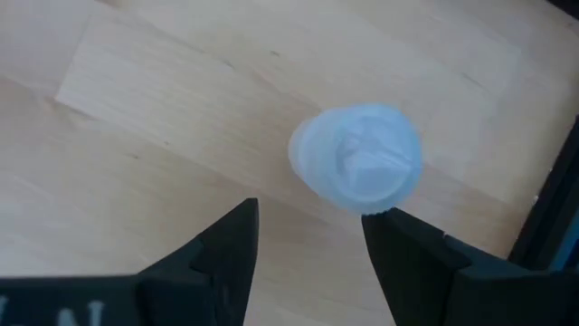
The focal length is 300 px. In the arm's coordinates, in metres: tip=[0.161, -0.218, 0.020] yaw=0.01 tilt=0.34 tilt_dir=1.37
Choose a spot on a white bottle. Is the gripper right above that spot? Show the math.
White bottle: pixel (355, 146)
Going straight down, the gripper lands at: (305, 199)
Gap right in the picture ≈ 0.006 m
Gap up in the picture ≈ 0.024 m
Picture right, in the arm's axes = (cos(yaw), sin(yaw)) = (cos(0.01), sin(0.01)) = (1.000, 0.010)
Picture up, in the arm's axes = (-sin(yaw), cos(yaw)) = (-0.010, 1.000)
Move = gap right × picture right + gap up × picture up = 0.006 × (1.000, 0.010) + 0.024 × (-0.010, 1.000) = (0.006, 0.024) m
New position = tip + move = (0.161, -0.218) + (0.006, 0.024) = (0.167, -0.194) m
Distance to move = √(0.006² + 0.024²) = 0.025 m
Lined up (within 0.02 m)? 0.025 ≥ 0.02, so no
